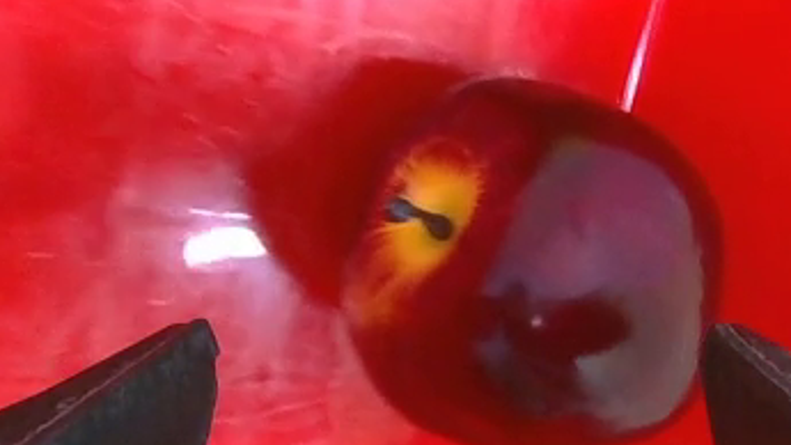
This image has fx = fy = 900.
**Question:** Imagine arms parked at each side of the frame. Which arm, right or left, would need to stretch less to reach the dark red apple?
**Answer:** Right

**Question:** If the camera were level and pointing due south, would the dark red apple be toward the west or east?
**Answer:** West

